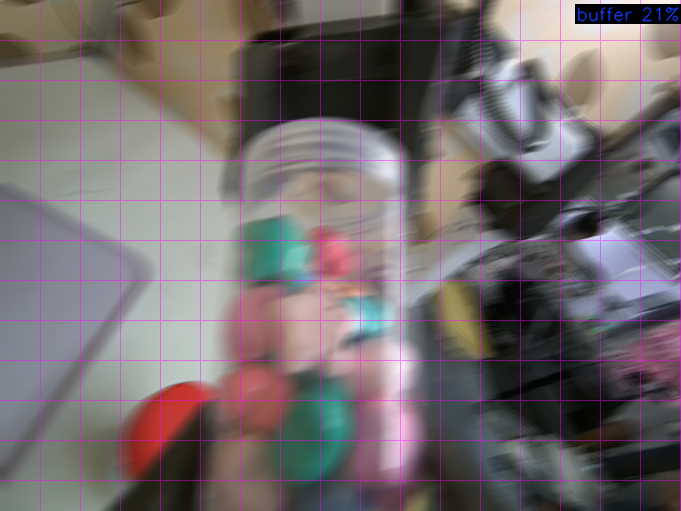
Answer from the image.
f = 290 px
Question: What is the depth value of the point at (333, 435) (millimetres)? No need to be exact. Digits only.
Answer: 72

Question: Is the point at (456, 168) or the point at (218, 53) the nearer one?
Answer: point at (218, 53)

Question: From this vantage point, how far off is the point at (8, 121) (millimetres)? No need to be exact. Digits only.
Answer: 362

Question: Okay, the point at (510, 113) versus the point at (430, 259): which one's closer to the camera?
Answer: point at (510, 113)

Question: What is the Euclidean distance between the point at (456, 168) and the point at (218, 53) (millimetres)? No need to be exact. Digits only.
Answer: 607

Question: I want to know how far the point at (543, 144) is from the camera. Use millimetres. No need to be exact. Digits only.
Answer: 346

